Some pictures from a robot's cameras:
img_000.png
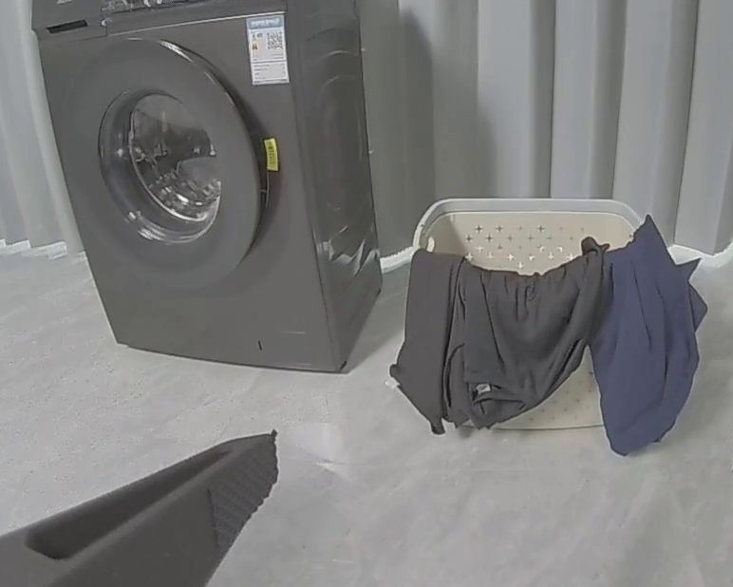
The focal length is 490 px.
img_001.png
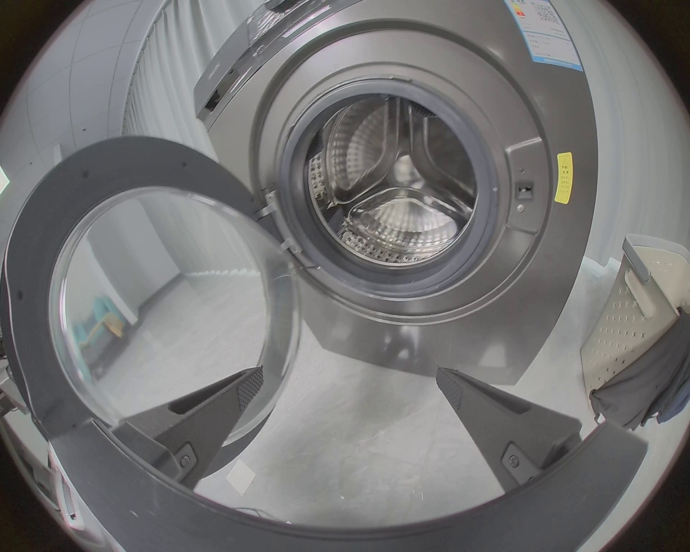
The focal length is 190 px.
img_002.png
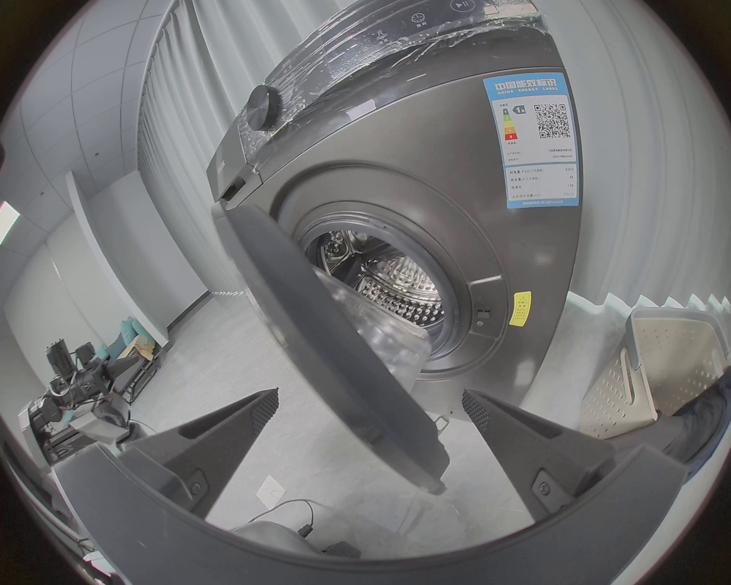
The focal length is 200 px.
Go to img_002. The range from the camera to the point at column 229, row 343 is 1413mm.
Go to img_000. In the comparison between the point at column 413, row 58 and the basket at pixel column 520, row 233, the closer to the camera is the basket at pixel column 520, row 233.
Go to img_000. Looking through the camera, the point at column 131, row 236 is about 1006mm away.
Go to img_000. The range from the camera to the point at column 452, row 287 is 712mm.
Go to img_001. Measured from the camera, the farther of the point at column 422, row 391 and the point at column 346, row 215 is the point at column 346, row 215.
